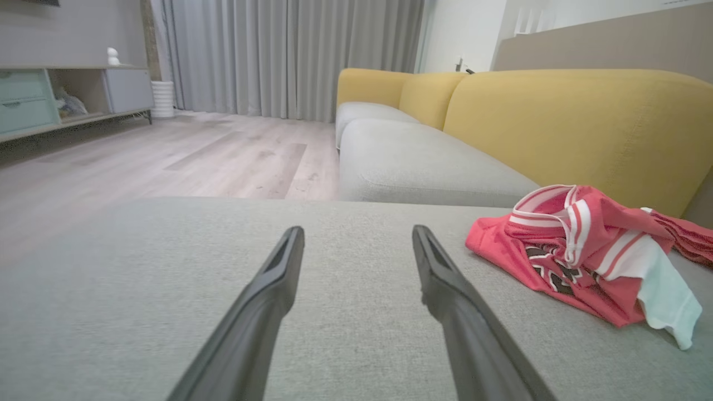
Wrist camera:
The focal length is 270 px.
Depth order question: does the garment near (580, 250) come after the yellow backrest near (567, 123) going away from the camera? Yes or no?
no
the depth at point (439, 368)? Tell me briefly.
Point (439, 368) sits 0.192m from the camera.
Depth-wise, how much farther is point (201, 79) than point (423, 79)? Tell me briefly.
The extra depth of point (201, 79) over point (423, 79) is 1.139m.
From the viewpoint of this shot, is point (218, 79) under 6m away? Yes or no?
yes
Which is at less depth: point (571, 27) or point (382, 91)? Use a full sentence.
When point (571, 27) and point (382, 91) are compared by distance to the camera, the closer is point (571, 27).
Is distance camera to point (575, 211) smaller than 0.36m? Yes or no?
yes
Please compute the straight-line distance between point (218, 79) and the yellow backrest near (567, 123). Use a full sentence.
Measured point to point, point (218, 79) and the yellow backrest near (567, 123) are 3.618m apart.
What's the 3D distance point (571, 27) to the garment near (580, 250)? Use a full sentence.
A straight line from point (571, 27) to the garment near (580, 250) would be 1.429m long.
